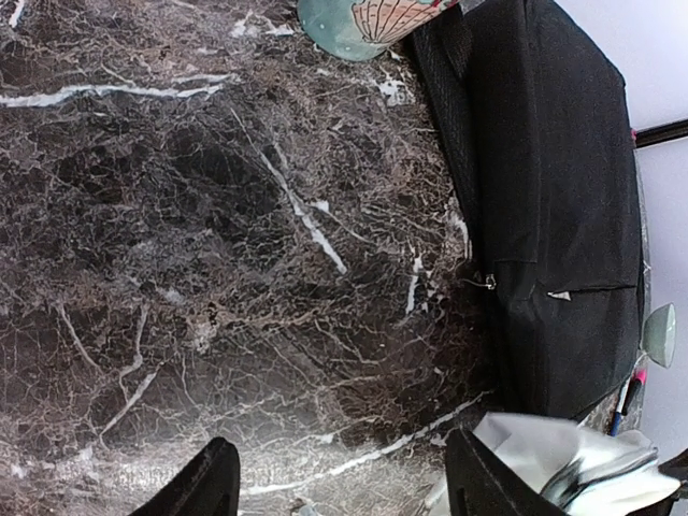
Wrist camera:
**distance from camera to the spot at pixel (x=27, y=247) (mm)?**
Looks like 136 mm.

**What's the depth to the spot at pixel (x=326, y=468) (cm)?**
Depth: 20.2 cm.

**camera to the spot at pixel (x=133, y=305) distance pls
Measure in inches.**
Maybe 6.4 in.

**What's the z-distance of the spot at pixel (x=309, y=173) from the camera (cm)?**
It's roughly 21.3 cm from the lens.

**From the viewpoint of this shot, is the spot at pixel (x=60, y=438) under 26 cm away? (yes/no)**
yes

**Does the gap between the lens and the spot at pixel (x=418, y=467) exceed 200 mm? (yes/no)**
yes

